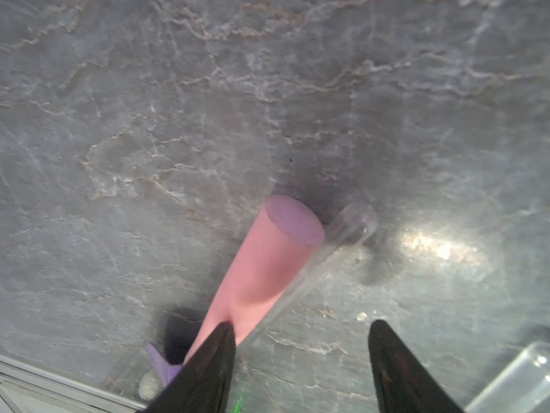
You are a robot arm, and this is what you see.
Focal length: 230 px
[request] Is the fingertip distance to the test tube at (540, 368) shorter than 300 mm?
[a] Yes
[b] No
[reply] a
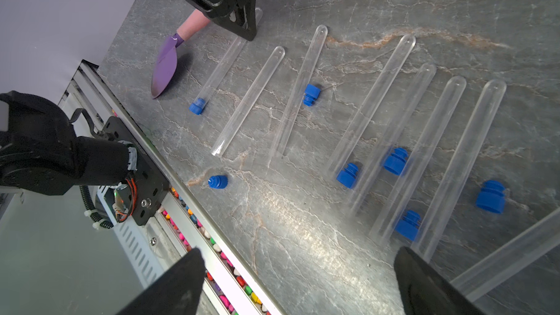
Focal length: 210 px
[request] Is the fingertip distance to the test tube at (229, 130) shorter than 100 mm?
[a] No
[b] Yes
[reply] a
